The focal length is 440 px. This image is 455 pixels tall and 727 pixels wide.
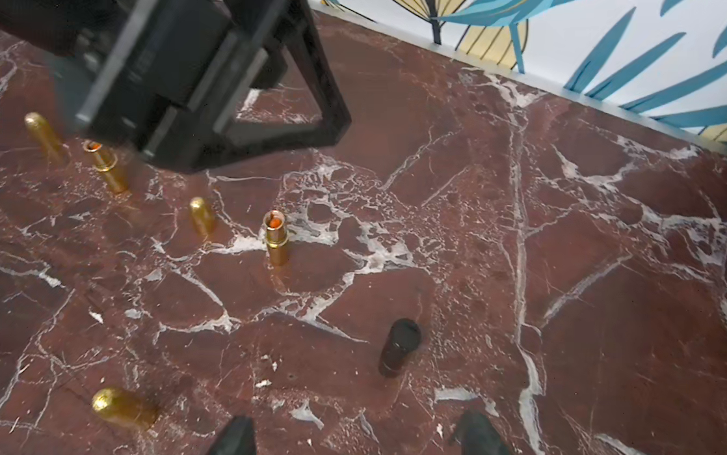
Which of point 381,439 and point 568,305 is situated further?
point 568,305

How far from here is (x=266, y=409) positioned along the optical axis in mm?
334

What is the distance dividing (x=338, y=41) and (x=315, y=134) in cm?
37.9

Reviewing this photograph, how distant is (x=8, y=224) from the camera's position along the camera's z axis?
0.38 meters

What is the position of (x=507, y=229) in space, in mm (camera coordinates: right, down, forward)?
(136, 0, 420)

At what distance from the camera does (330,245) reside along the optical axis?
1.303 feet

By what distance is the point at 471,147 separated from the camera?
46.1cm

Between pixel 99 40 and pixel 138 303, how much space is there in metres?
0.29

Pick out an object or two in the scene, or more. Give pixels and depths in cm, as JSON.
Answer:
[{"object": "black cap", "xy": [400, 349], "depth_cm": 28.6}]

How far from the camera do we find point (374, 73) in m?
0.50

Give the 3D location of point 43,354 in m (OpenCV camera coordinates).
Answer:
(-0.243, 0.088, 0.337)

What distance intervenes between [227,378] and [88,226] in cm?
18.2

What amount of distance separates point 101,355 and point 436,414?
25.7 cm

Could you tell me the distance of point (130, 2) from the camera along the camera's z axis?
0.11 metres

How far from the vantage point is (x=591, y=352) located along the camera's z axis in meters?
0.37

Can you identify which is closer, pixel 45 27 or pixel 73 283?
pixel 45 27

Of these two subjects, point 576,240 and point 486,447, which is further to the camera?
point 576,240

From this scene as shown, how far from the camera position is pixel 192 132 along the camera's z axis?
5.03 inches
